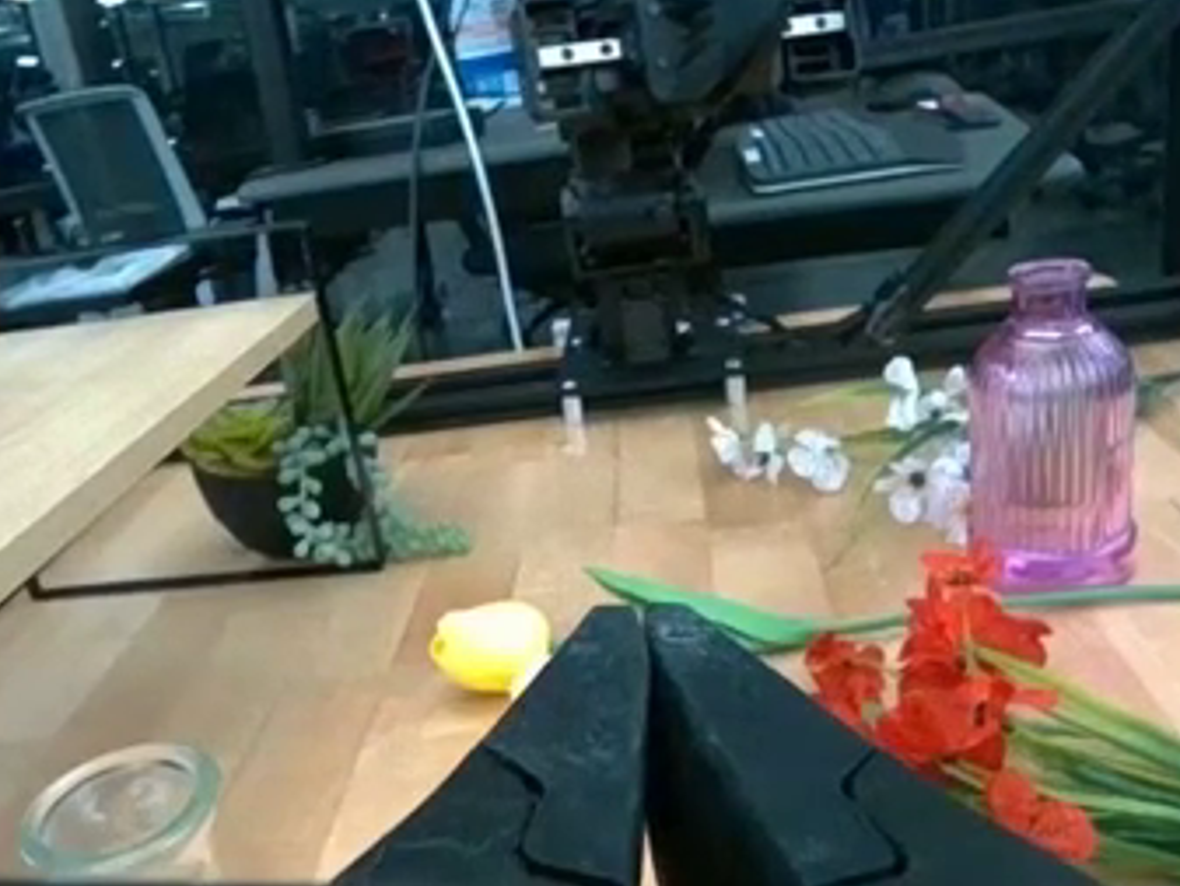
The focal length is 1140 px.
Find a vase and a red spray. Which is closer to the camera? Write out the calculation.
Vase: at (1052, 428), depth ≈ 43.8 cm
Red spray: at (957, 670), depth ≈ 35.6 cm
Compare the depths: 35.6 < 43.8
Closer: red spray
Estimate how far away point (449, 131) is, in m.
1.096
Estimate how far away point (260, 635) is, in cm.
54.4
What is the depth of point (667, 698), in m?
0.087
